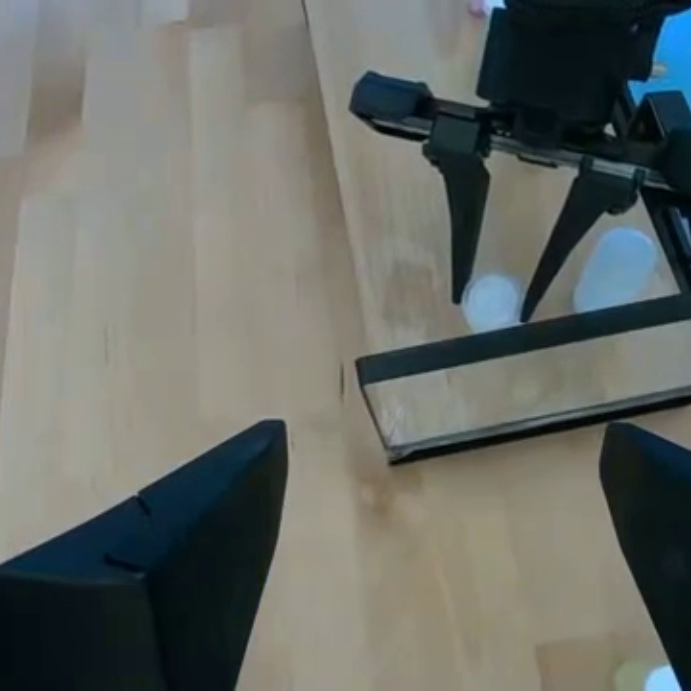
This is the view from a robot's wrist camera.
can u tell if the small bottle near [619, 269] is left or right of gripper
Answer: right
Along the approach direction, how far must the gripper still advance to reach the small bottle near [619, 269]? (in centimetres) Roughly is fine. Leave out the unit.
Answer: 23
